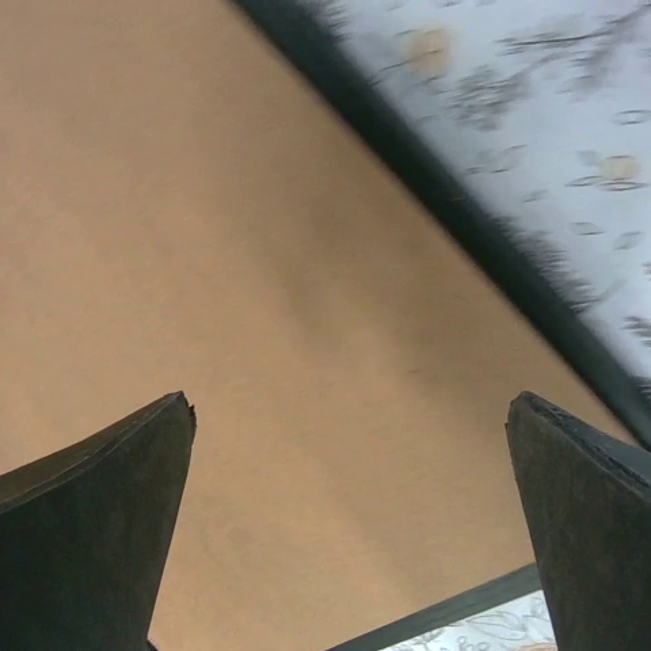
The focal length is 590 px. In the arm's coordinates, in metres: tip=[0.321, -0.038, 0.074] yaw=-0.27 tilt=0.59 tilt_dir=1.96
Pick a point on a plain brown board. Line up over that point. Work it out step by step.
Plain brown board: at (88, 216)
Spot straight below the gripper: (424, 310)
Error right in the image ≈ -0.149 m
Error up in the image ≈ 0.023 m
Image right, in the arm's axes = (cos(yaw), sin(yaw)) = (cos(-0.27), sin(-0.27)) = (0.964, -0.267)
Image up, in the arm's axes = (-sin(yaw), cos(yaw)) = (0.267, 0.964)
Move = error right × image right + error up × image up = -0.149 × (0.964, -0.267) + 0.023 × (0.267, 0.964) = (-0.137, 0.062) m
Target = tip + move = (0.321, -0.038) + (-0.137, 0.062) = (0.184, 0.024) m
Length of the move = √((-0.137)² + 0.062²) = 0.150 m
Lined up to begin with (within 0.02 m)? 0.150 ≥ 0.02, so no
